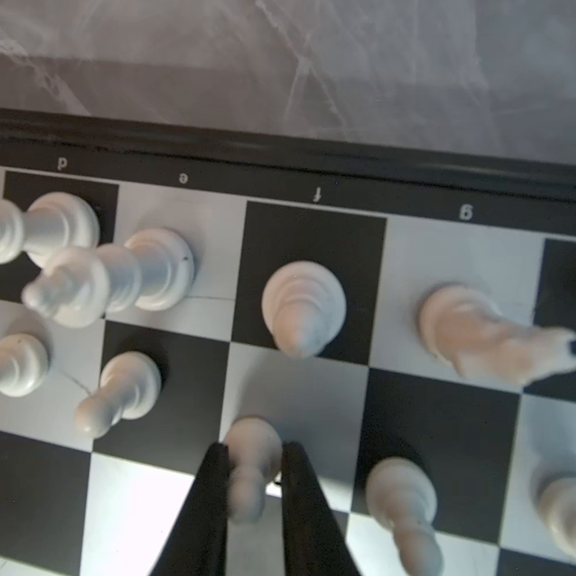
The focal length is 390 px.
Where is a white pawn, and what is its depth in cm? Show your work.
Pixel: (251, 446)
Edge pixels: (251, 417), (257, 519)
Size in the image = sqrt((257 - 251)^2 + (519 - 417)^2) = 102 px
Actual size ≈ 2.3 cm
Depth = focal length * actual size / size in the image = 390 * 2.3 / 102 = 8.8 cm
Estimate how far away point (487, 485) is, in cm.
9.4
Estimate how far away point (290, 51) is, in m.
0.119
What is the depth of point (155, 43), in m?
0.125
